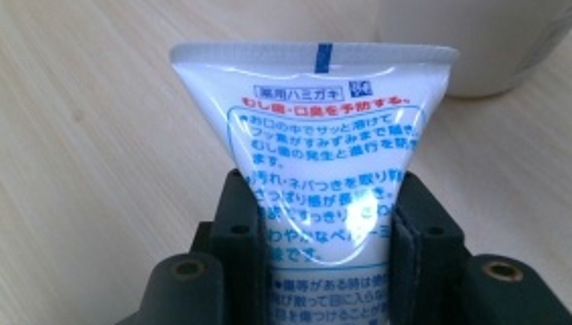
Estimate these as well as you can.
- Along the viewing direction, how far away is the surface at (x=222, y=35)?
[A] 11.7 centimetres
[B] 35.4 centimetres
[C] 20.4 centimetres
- C
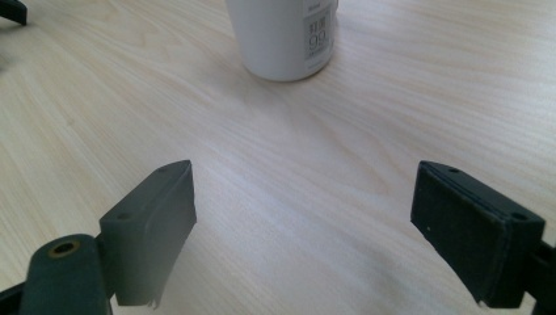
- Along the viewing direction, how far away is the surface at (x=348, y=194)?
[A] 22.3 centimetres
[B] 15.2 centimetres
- B
